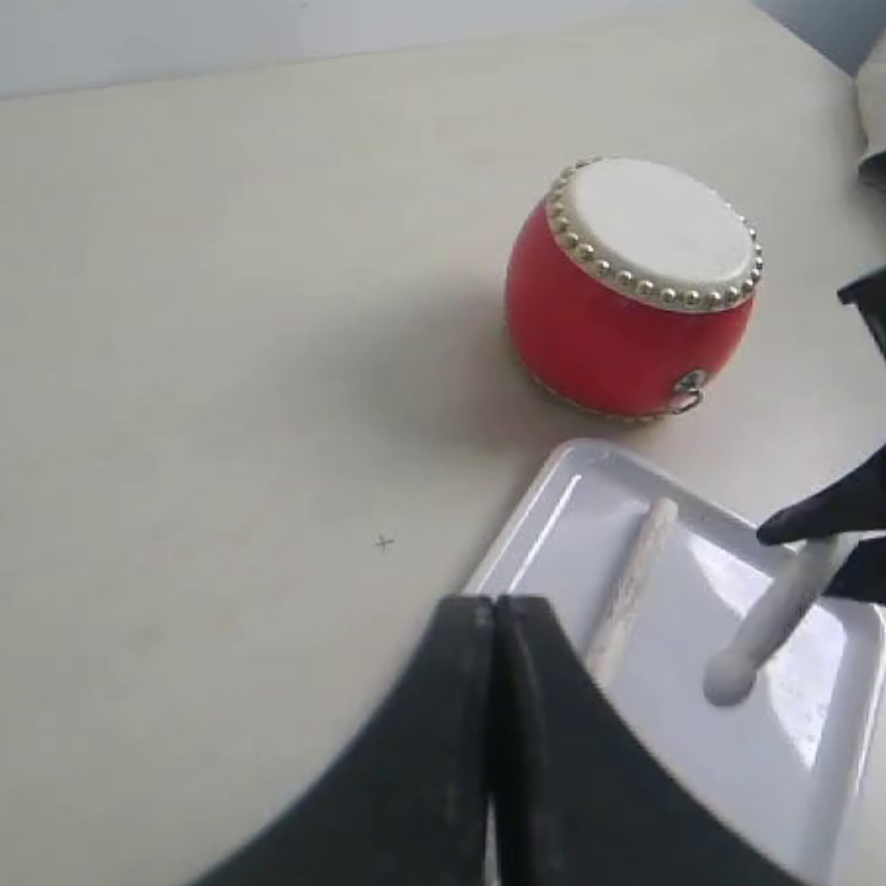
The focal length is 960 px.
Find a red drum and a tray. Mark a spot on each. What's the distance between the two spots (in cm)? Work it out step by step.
Red drum: at (635, 270), depth: about 47.4 cm
Tray: at (775, 765), depth: about 43.4 cm
Offset across the image: about 23.3 cm
Depth offset = 47.4 - 43.4 = 4.0 cm
Straight-line distance = sqrt(offset across the image^2 + depth offset^2) = sqrt(23.3^2 + 4.0^2) = 23.6 cm
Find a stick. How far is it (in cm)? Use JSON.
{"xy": [617, 623], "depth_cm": 45.9}
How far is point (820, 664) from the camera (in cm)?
47.6
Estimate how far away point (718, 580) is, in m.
0.494
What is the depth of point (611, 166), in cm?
53.0
